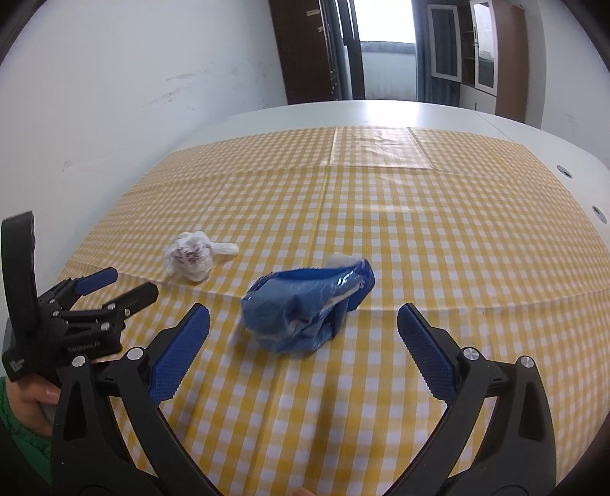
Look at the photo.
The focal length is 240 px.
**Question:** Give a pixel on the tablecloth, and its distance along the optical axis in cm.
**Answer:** (x=419, y=213), 29 cm

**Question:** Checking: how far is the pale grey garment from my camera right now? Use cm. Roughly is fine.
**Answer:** There isn't a pale grey garment in this view.

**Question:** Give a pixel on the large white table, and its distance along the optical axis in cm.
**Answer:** (x=381, y=111), 67 cm

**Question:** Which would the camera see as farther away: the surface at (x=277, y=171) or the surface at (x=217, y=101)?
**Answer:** The surface at (x=217, y=101) is deeper.

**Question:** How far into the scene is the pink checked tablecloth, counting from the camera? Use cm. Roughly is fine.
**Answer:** The camera can't see the pink checked tablecloth from here.

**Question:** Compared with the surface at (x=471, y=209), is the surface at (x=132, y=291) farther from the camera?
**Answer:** No

